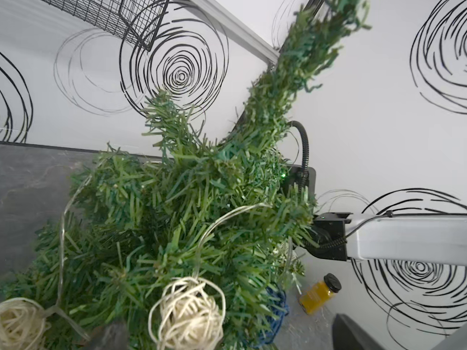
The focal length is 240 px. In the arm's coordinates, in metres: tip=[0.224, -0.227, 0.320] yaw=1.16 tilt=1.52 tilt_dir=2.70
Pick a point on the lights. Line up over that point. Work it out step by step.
Lights: pixel (188, 322)
Going straight down, the gripper lands at: (207, 344)
Gap right in the image ≈ -0.009 m
Gap up in the image ≈ 0.007 m
Image right, in the arm's axes = (cos(yaw), sin(yaw)) = (cos(1.16), sin(1.16)) = (0.399, 0.917)
Image up, in the arm's axes = (-sin(yaw), cos(yaw)) = (-0.917, 0.399)
Move = gap right · image right + gap up · image up = -0.009 · (0.399, 0.917) + 0.007 · (-0.917, 0.399) = (-0.010, -0.005) m
Target = tip + move = (0.224, -0.227) + (-0.010, -0.005) = (0.214, -0.232) m
Distance to move = √((-0.010)² + (-0.005)²) = 0.011 m
Already lined up (within 0.02 m)? 0.011 < 0.02, so yes
